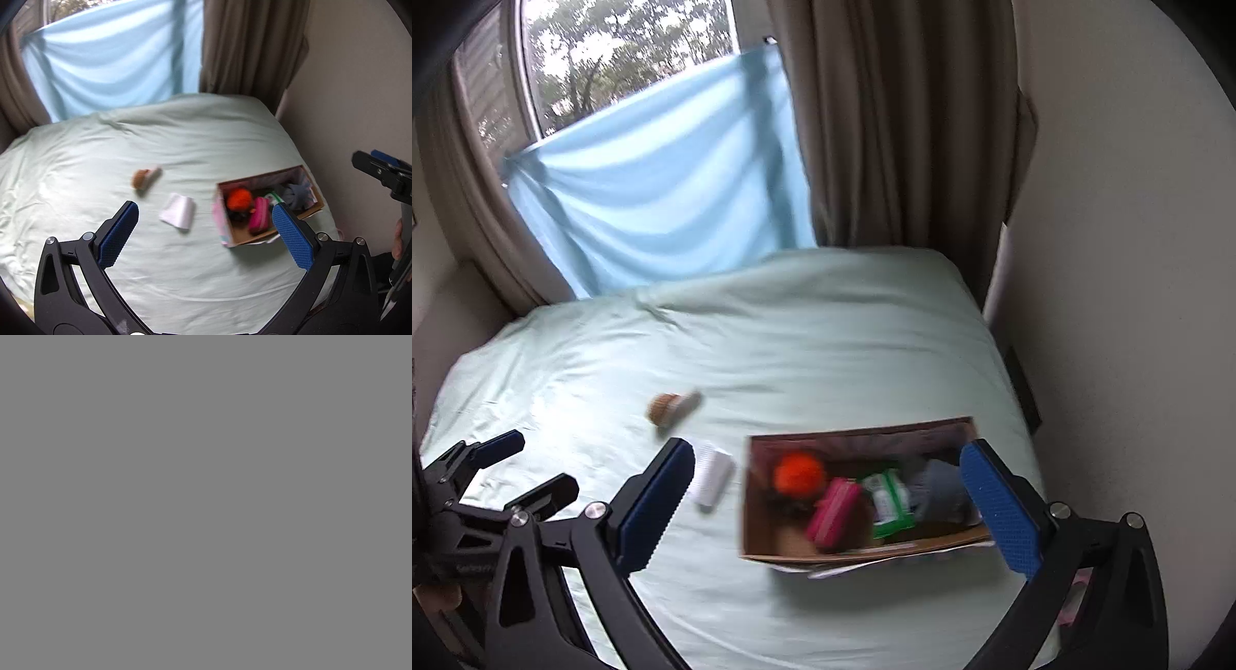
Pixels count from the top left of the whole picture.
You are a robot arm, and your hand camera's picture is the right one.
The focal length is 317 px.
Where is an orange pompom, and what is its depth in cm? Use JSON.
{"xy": [798, 474], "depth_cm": 40.2}
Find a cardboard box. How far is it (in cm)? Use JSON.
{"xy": [773, 547], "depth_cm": 38.8}
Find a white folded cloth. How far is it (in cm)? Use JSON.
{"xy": [714, 477], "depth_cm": 46.4}
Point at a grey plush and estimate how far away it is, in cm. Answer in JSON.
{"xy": [944, 487], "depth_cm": 34.7}
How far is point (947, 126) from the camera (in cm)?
58.1
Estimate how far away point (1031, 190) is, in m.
0.54
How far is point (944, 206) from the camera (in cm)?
76.1
